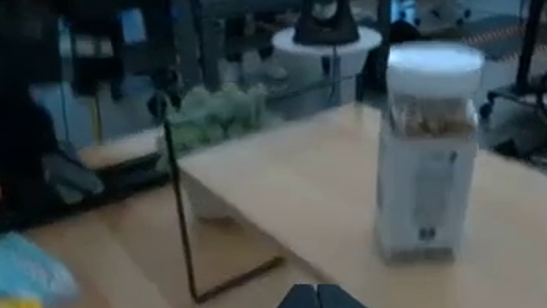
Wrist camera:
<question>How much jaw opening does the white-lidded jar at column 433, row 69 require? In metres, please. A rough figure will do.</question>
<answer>0.05 metres.</answer>
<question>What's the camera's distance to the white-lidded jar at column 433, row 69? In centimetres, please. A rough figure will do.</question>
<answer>24 centimetres.</answer>
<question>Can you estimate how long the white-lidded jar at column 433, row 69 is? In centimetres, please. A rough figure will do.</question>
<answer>11 centimetres.</answer>
